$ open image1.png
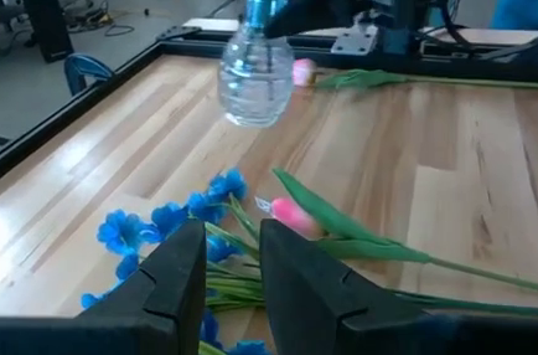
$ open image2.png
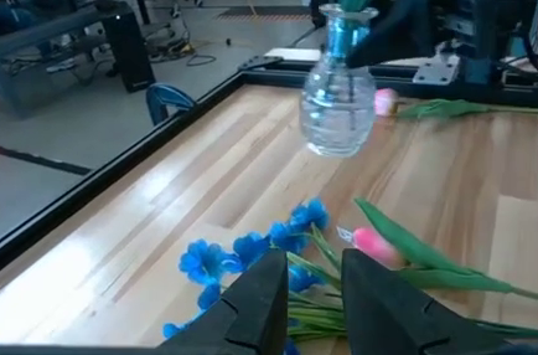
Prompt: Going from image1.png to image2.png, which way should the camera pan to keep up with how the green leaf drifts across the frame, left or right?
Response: right

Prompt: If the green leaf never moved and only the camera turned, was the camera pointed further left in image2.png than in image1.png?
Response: yes

